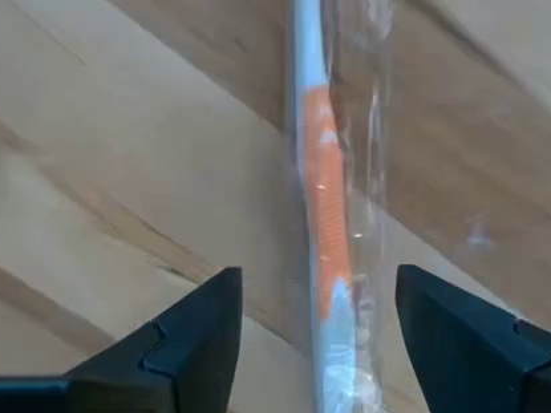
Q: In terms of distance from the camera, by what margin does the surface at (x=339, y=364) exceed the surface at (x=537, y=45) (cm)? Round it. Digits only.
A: 3
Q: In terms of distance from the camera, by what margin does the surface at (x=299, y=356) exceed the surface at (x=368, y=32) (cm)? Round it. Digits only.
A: 3
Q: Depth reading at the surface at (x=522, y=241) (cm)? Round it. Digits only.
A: 10
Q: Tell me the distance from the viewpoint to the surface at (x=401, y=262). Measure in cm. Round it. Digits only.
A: 11
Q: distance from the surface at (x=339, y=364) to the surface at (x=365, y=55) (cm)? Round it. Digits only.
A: 8
